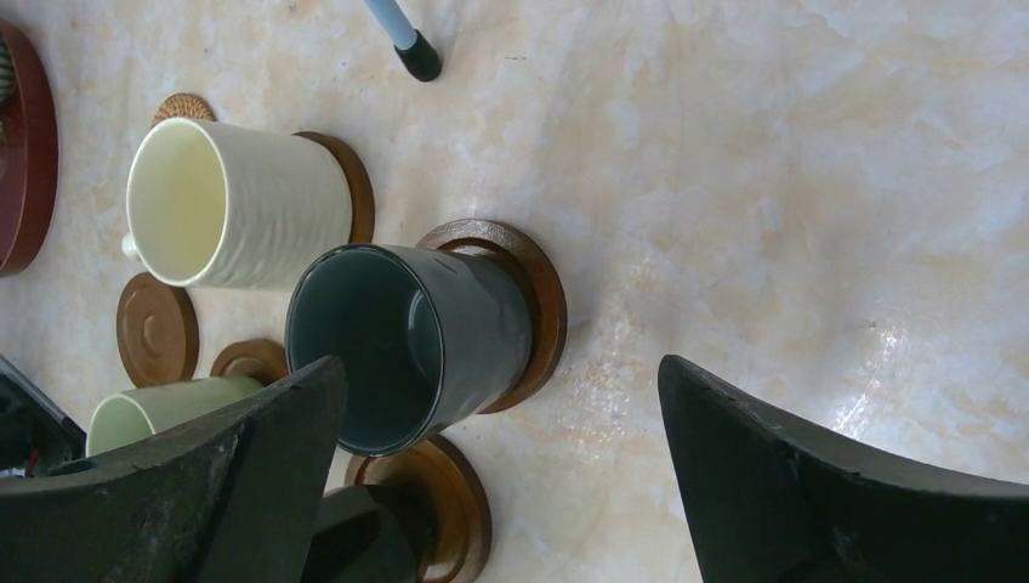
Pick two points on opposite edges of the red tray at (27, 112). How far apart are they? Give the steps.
Actual span ~ 22.9 cm
Opposite edges: (29, 41), (29, 264)
Span in pixels = 264 - 41 = 223 px
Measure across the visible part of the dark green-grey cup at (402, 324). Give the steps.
Actual span ~ 8.4 cm
Opposite edges: (360, 245), (454, 423)
Span in pixels = sqrt((454 - 360)**2 + (423 - 245)**2) = 201 px
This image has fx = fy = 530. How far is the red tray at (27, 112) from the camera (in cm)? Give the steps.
Depth = focal length * actual span / span in pixels = 530 * 22.9 / 223 = 54.4 cm
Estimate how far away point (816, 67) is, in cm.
22.0
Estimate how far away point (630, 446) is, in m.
0.267
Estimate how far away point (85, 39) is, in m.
0.493
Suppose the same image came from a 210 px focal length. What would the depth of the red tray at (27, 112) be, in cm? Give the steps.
Depth = focal length * actual span / span in pixels = 210 * 22.9 / 223 = 21.6 cm
